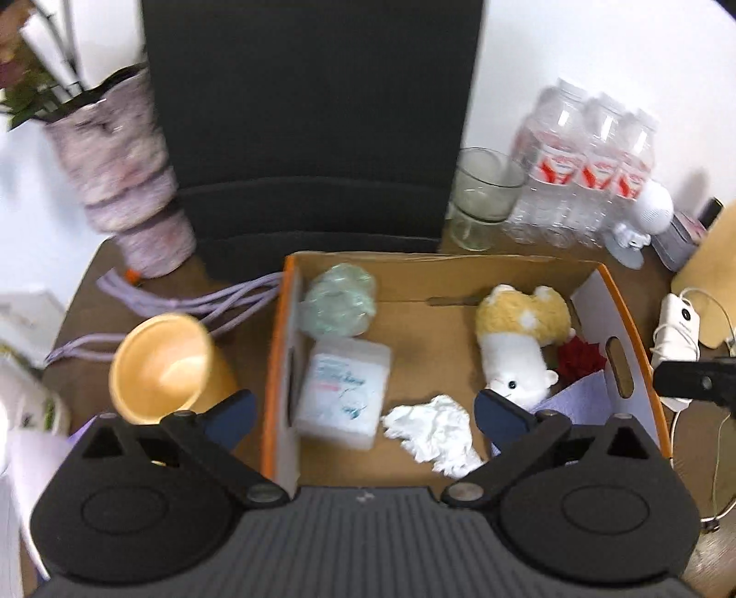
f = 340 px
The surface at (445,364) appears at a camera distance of 12.4 in.
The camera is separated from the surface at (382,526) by 2.0 in.
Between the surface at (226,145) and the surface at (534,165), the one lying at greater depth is the surface at (534,165).
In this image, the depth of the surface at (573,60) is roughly 9.7 in.
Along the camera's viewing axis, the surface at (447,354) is 12.6 in out.
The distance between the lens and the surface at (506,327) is 11.0 in.
